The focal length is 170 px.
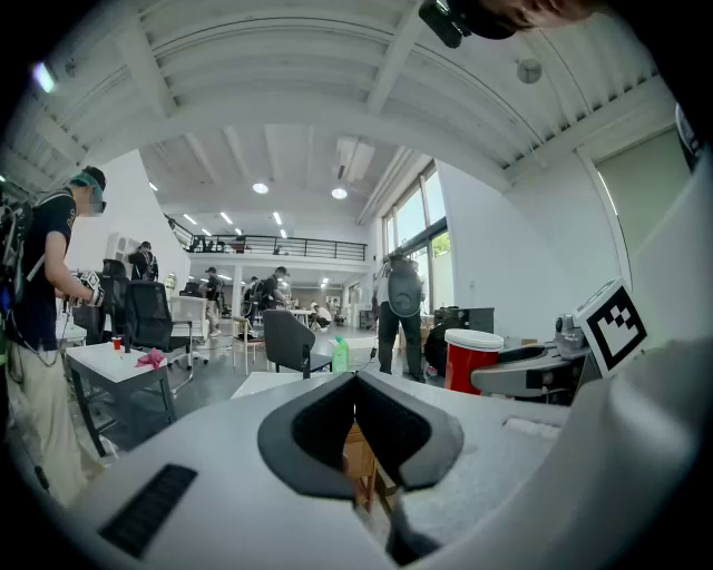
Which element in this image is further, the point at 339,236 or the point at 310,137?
the point at 339,236

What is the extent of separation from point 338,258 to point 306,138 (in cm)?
420.9

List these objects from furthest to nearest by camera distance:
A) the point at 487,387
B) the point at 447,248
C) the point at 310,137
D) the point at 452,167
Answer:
the point at 310,137, the point at 447,248, the point at 452,167, the point at 487,387

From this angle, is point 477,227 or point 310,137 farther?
point 310,137

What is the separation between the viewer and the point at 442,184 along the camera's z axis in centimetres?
277.0

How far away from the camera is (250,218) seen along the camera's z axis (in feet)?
20.087

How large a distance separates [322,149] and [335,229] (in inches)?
118.68

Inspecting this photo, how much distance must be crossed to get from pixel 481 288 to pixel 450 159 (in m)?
1.788

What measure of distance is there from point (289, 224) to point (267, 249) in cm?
140.7

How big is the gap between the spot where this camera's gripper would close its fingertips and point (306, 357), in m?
0.787

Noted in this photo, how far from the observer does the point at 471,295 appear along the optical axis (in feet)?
7.565

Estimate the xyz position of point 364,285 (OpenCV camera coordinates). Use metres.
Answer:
(0.370, -0.010, 6.606)

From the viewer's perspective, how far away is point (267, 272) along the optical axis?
579.8 cm

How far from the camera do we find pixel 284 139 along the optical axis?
390.3cm

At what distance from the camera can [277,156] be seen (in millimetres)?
4478

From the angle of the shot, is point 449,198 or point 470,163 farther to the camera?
point 449,198

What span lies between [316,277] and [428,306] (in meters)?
4.439

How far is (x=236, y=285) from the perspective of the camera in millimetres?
5269

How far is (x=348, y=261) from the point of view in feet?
21.042

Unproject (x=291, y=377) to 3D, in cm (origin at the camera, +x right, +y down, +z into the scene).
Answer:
(-34.1, 49.2, 79.8)

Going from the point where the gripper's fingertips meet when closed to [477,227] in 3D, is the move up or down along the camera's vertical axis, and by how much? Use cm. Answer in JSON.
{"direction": "up", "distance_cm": 95.0}

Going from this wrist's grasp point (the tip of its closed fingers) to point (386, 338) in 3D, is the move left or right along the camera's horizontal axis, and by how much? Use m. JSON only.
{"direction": "right", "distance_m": 0.309}

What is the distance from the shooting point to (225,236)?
18.144ft

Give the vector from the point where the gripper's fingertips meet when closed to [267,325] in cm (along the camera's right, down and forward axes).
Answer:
(-61.7, 22.5, 96.7)

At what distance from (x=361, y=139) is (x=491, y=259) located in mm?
4282

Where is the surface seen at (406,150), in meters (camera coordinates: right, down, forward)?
(1.205, -3.226, 3.282)

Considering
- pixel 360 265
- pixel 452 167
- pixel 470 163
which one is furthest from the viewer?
pixel 360 265
